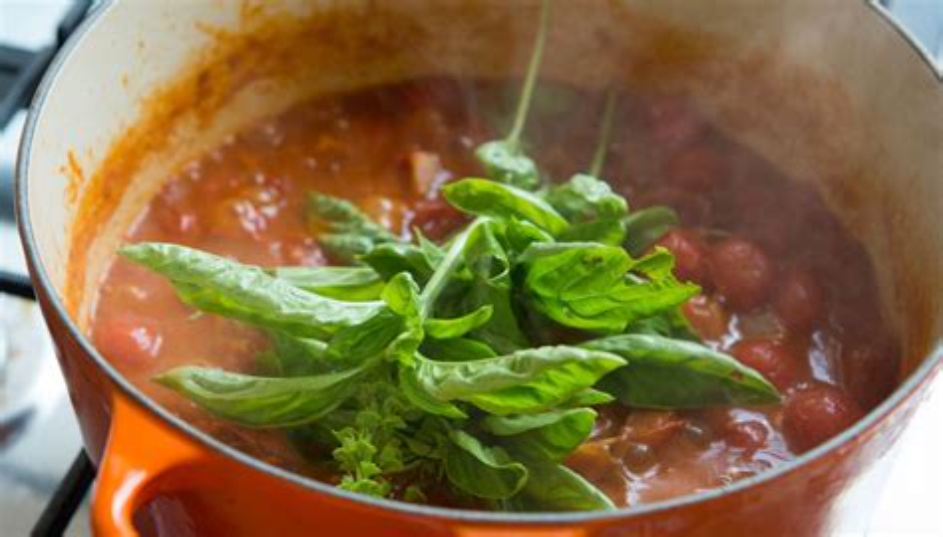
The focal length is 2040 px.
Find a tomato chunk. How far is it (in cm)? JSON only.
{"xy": [818, 416], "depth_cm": 60.9}
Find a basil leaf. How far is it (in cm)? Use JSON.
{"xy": [247, 291], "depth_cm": 55.8}
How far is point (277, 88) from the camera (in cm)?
72.2
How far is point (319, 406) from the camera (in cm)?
55.5
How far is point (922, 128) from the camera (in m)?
0.633
